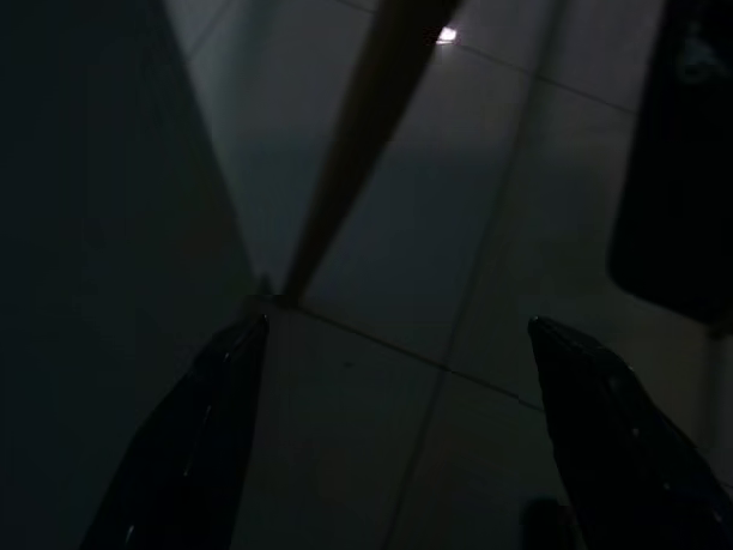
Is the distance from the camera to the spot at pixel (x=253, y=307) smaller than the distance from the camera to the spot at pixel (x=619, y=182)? yes
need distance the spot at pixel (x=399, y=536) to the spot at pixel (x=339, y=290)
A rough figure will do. 0.36 m or so.
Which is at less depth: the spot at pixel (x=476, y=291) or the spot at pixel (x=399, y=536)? It's the spot at pixel (x=399, y=536).
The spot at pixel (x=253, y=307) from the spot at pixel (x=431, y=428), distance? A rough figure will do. Approximately 0.32 m.
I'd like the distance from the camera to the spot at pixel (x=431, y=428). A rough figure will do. Around 0.71 m.
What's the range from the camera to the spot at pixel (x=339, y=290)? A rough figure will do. Its depth is about 0.76 m.
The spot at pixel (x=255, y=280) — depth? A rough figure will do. About 0.70 m from the camera.
